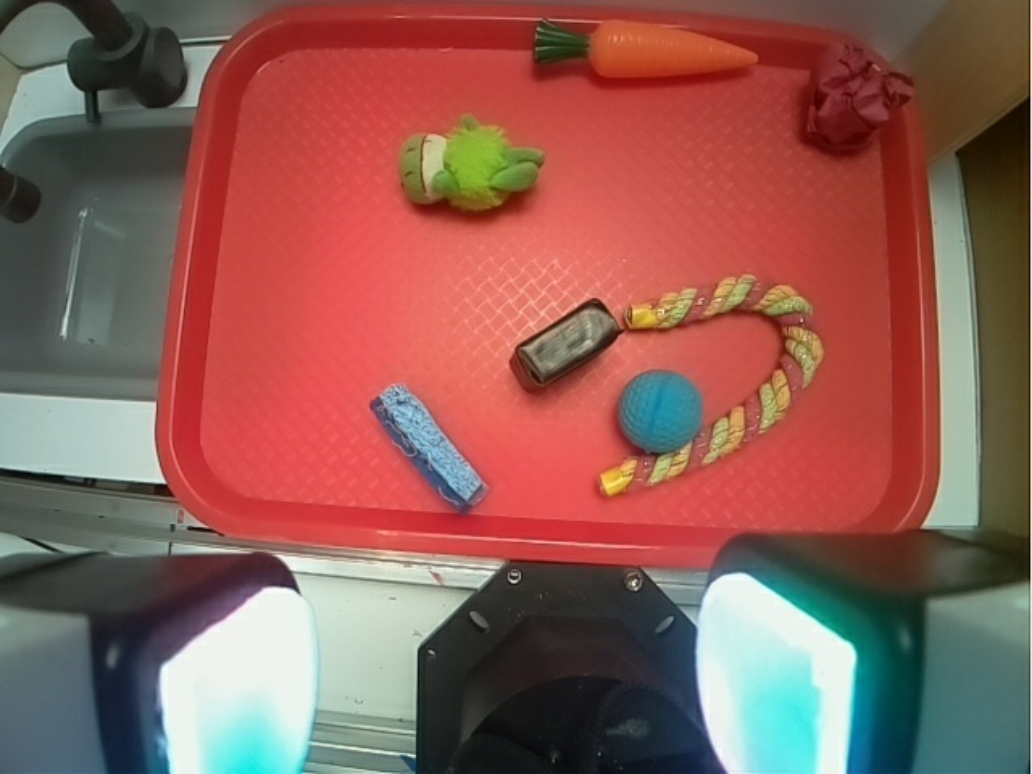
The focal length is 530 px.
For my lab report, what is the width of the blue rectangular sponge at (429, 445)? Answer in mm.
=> 21 millimeters
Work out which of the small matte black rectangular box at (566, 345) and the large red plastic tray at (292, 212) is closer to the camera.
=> the small matte black rectangular box
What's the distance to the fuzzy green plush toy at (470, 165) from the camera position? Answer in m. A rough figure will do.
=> 0.26 meters
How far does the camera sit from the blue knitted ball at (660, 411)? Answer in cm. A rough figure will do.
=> 25 centimeters
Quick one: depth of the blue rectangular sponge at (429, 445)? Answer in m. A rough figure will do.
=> 0.26 meters
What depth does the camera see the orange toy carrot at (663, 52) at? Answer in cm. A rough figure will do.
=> 28 centimeters
